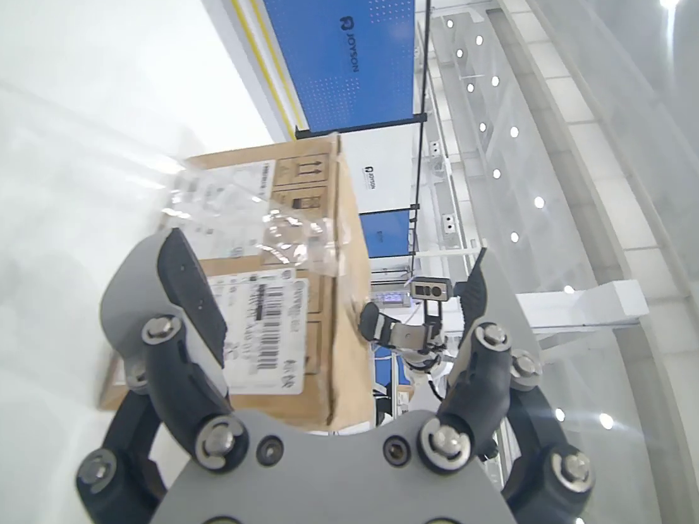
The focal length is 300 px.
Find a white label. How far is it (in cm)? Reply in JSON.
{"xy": [265, 306], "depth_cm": 20.8}
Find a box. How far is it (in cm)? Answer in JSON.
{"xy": [309, 179], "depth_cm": 25.9}
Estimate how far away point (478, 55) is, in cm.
692.9
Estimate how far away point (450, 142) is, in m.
6.938
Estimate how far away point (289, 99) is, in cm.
236.1
